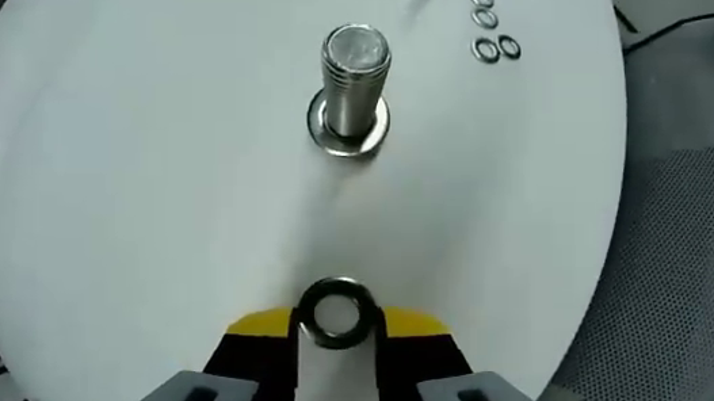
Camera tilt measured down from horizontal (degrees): 84
